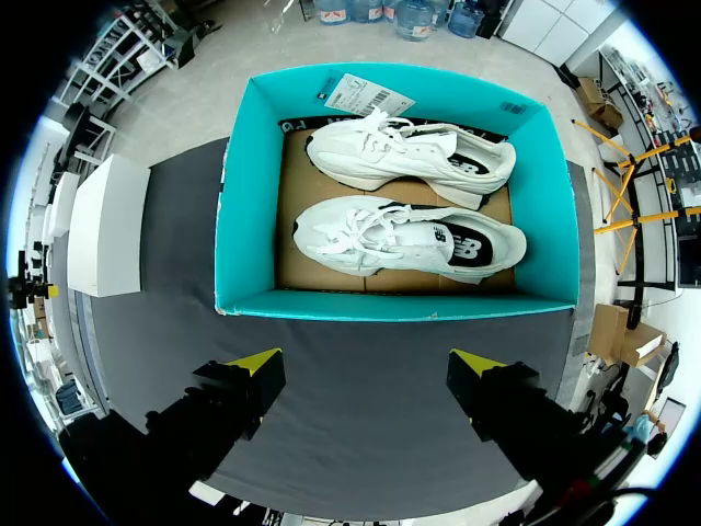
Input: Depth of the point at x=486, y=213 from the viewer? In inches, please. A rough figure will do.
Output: 13
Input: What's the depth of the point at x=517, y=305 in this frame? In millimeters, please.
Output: 216
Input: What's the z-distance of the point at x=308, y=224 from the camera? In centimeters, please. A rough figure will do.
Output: 28
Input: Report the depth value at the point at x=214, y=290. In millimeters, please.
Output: 343
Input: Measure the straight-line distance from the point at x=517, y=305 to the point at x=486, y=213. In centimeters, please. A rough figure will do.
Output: 18
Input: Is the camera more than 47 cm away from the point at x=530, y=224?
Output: Nope
